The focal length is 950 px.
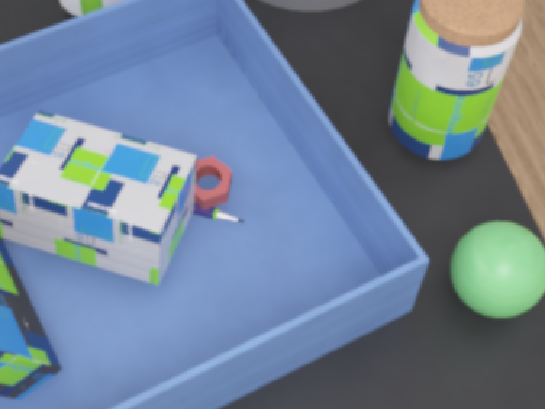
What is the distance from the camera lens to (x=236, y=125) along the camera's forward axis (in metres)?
0.76

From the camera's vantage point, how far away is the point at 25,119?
2.480ft

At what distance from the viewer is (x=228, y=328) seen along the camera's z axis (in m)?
0.67

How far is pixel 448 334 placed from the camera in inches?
26.48

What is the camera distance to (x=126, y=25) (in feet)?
2.45

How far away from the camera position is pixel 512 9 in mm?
643

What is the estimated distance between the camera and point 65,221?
63.6 cm

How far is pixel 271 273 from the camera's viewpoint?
0.69 m

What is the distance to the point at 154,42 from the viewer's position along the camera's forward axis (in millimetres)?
779
